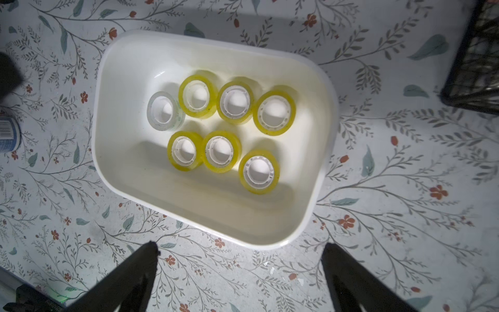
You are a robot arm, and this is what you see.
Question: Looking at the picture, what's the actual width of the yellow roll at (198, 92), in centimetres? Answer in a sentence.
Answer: A gripper closing on the yellow roll at (198, 92) needs an opening of about 4.9 cm.

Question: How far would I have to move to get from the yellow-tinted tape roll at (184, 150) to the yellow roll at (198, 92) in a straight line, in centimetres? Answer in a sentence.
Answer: In the real scene, the yellow-tinted tape roll at (184, 150) and the yellow roll at (198, 92) are separated by 7.4 cm, point to point.

